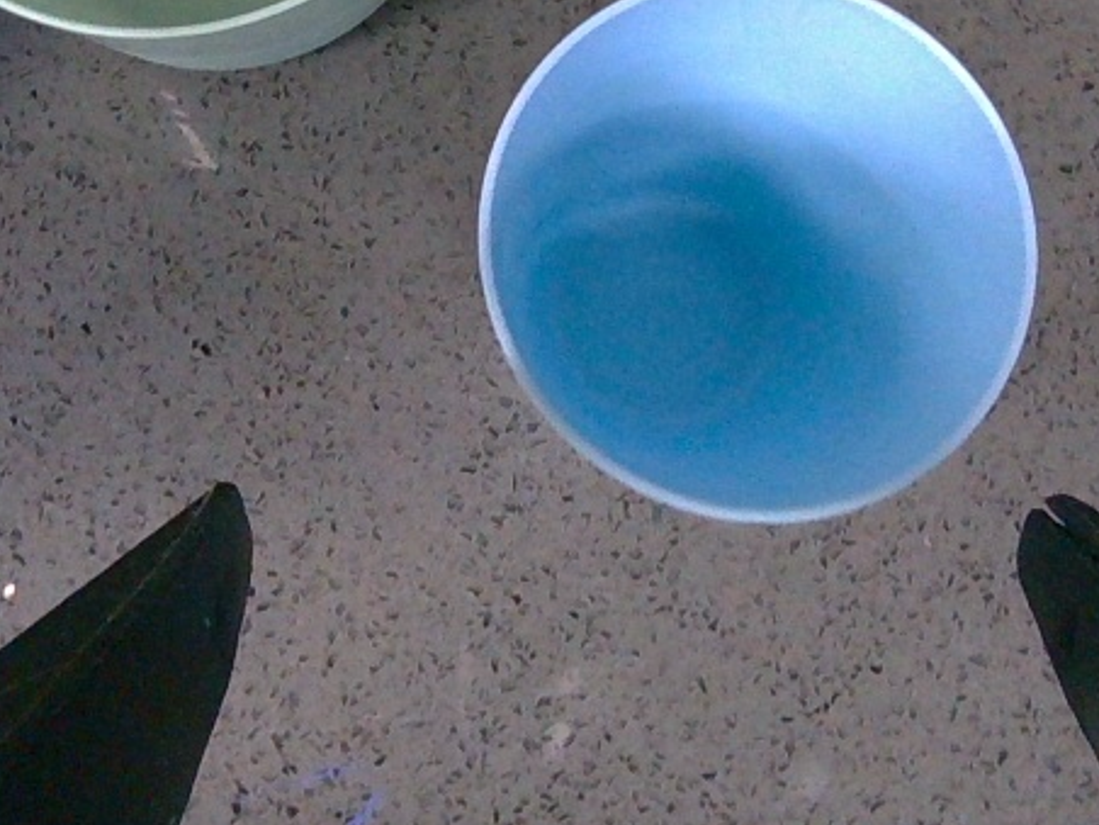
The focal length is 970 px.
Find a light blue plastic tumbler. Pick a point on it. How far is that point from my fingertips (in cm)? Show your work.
Where the fingertips would meet: pixel (626, 525), depth ≈ 10.2 cm
Light blue plastic tumbler: pixel (762, 251), depth ≈ 21.3 cm
Ahead = object depth - fingertip depth = 21.3 - 10.2 = 11.1 cm
Right of the fingertips ≈ 3.9 cm
Down from the fingertips ≈ -3.6 cm
Total distance = sqrt(ahead^2 + right^2 + down^2) = sqrt(11.1^2 + 3.9^2 + (-3.6)^2) = 12.3 cm
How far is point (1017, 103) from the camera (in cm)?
22.9
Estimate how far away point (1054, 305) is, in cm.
22.0
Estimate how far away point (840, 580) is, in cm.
20.7
